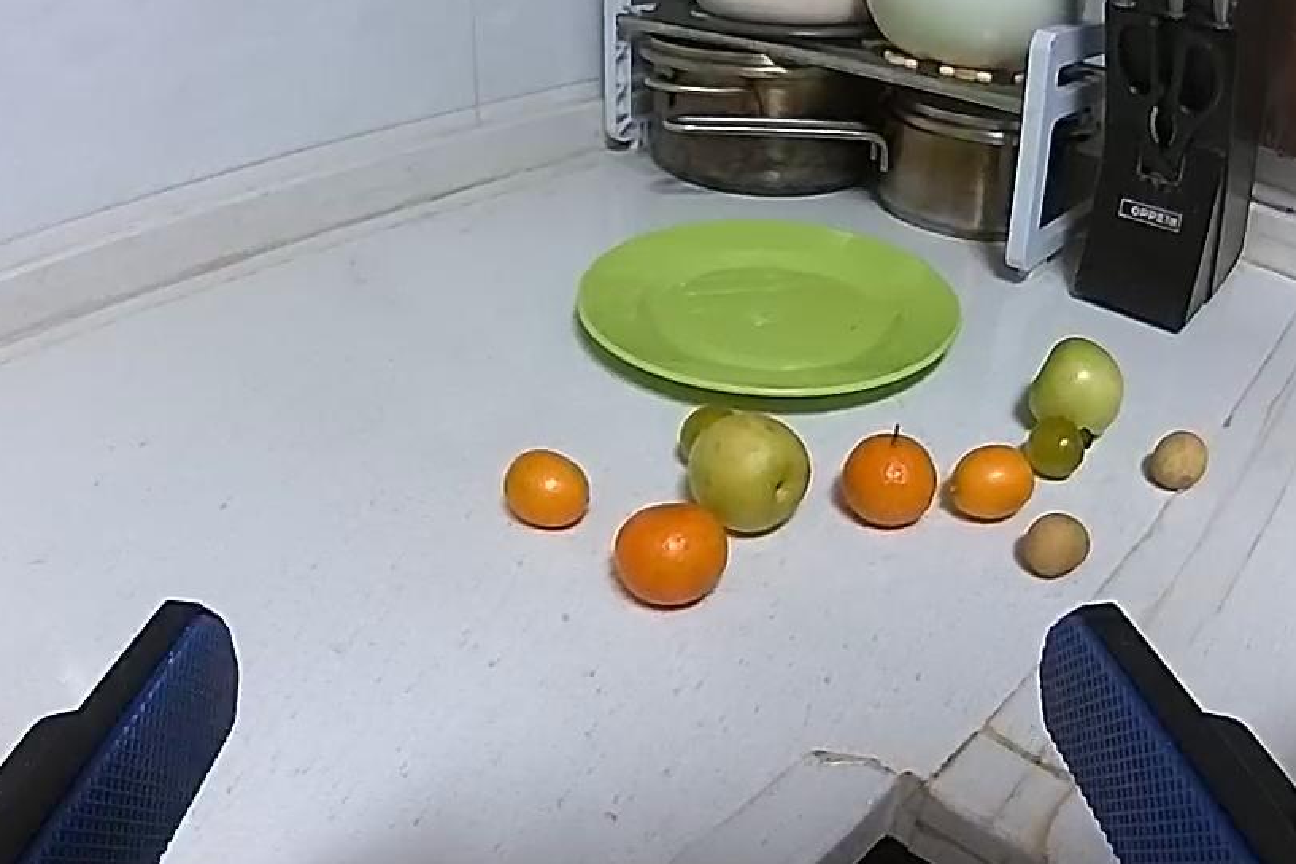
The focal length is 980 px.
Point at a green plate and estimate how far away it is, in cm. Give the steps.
Position in the image: (769, 310)
Endpoints: (577, 302), (959, 317)
Span in the image = √((959 - 577)² + (317 - 302)²) = 382 px
Real span ≈ 21.9 cm
Depth = focal length · real span / span in the image = 980 · 21.9 / 382 = 56.2 cm
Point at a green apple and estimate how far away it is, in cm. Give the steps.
Position in the image: (750, 469)
Endpoints: (701, 428), (793, 509)
Span in the image = √((793 - 701)² + (509 - 428)²) = 123 px
Real span ≈ 5.0 cm
Depth = focal length · real span / span in the image = 980 · 5.0 / 123 = 39.8 cm
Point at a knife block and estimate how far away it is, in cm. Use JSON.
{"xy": [1184, 81], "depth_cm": 48.5}
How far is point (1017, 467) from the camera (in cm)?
39.4
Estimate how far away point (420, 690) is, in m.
0.324
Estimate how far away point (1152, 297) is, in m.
0.560
